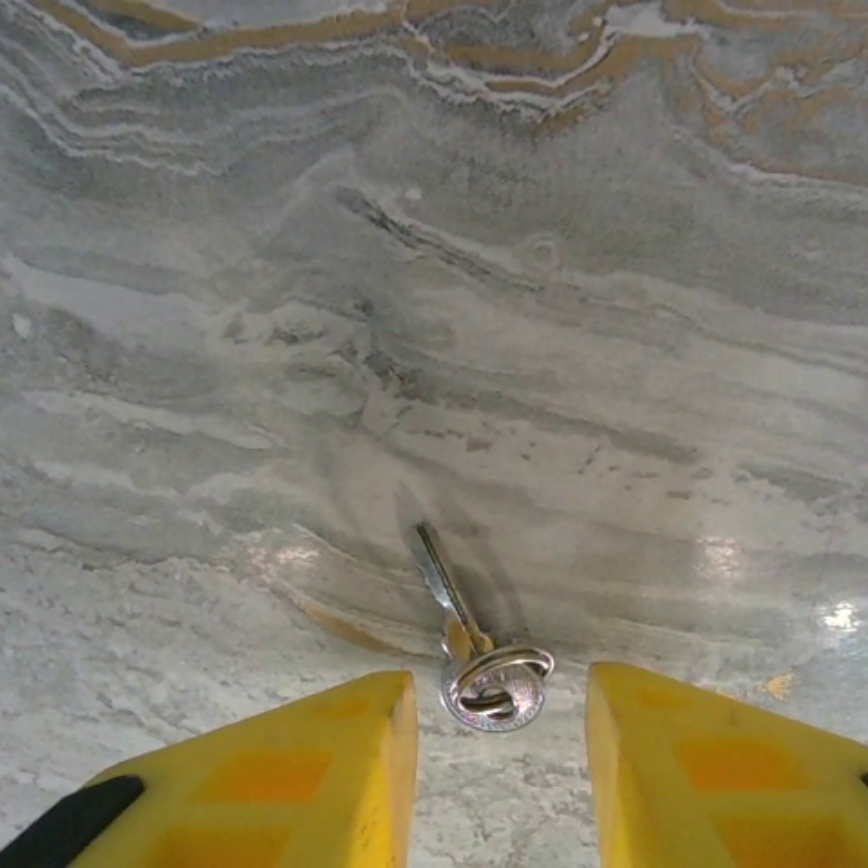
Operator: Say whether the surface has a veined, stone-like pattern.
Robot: Yes, it has a veined, stone-like pattern.
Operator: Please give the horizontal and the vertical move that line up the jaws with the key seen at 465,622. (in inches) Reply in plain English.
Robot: 0.2 inches to the left and 0.2 inches up in the tool frame.
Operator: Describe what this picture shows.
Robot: A metal key with a ring through its head lies on a grey marbled surface between two yellow gripper fingers.
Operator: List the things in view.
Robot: Key, key ring, yellow gripper fingers, marbled surface
